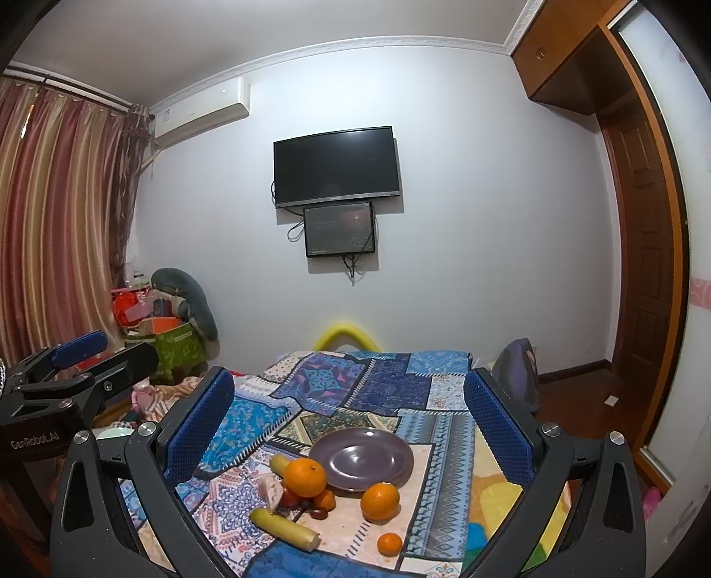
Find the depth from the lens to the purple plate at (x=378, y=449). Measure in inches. 19.0 inches.
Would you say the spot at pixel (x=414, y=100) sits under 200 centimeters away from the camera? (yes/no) Yes.
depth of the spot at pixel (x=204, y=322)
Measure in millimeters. 1645 millimeters.
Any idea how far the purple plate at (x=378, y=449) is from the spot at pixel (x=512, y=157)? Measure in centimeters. 176.5 centimeters.
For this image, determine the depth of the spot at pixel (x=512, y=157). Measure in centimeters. 135.3 centimeters.
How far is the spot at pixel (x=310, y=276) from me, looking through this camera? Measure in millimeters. 1632 millimeters.
